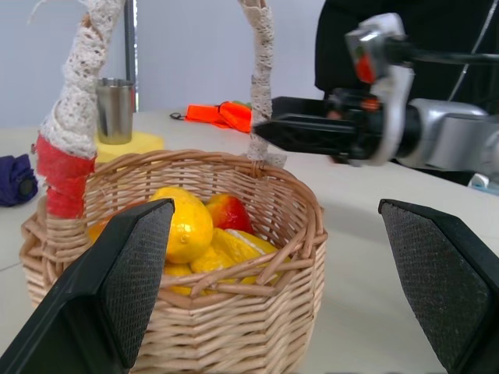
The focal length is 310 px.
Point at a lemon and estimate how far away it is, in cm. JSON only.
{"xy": [188, 227], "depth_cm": 23.0}
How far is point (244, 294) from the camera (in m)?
0.150
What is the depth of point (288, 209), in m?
0.266
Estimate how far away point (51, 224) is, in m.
0.146
